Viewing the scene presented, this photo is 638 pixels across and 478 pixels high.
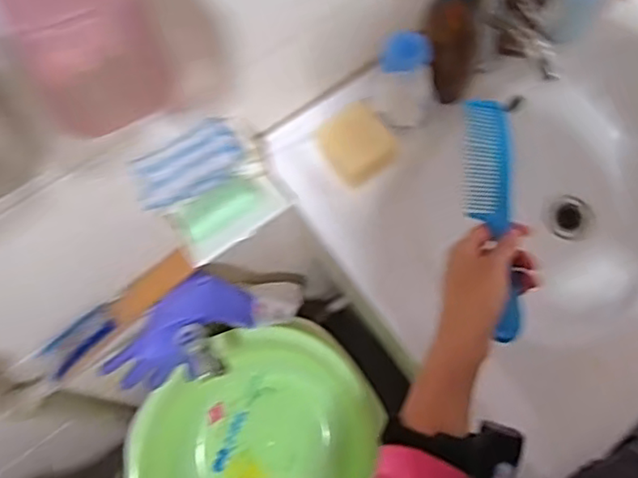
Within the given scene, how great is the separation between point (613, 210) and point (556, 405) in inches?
13.03

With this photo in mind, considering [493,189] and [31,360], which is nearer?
[493,189]

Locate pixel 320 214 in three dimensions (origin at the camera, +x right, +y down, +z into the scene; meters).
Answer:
(0.005, -0.031, 0.685)

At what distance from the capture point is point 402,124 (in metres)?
0.673

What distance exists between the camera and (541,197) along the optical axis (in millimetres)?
816

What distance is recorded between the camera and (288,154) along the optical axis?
2.308ft

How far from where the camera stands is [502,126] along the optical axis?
0.531 meters

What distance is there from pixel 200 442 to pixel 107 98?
0.779m

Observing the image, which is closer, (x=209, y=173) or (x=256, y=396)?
(x=209, y=173)

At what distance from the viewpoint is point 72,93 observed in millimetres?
334

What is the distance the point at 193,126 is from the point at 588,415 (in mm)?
492

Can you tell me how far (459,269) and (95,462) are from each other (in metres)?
1.020

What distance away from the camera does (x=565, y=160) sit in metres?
0.808

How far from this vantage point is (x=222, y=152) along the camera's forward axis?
0.614 meters

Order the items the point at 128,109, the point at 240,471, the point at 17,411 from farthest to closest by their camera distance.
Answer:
the point at 240,471
the point at 17,411
the point at 128,109

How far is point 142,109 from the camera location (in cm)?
37.0

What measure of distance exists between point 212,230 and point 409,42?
0.284 meters

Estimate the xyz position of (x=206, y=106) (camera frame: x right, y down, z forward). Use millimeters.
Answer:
(-108, -134, 612)

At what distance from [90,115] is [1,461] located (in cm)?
100.6

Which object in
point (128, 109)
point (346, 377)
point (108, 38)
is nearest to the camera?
point (108, 38)

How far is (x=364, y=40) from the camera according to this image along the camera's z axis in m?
0.731

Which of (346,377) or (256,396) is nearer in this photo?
(346,377)

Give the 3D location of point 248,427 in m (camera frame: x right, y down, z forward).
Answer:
(-0.098, 0.282, 1.040)
